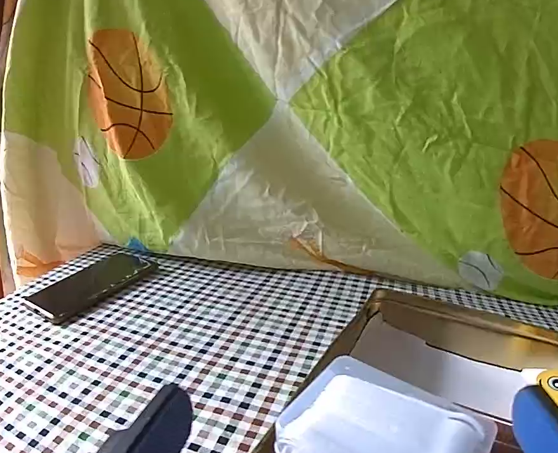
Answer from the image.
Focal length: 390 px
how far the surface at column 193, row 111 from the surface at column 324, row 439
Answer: That's roughly 382 mm.
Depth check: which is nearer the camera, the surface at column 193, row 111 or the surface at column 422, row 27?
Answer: The surface at column 422, row 27 is closest.
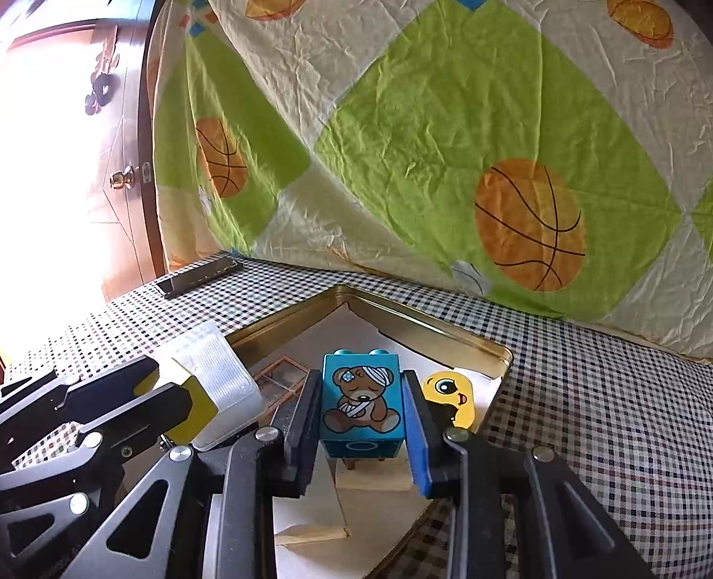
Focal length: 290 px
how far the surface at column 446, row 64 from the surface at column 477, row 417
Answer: That's roughly 372 mm.
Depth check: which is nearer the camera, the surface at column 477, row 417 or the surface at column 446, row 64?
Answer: The surface at column 477, row 417 is closest.
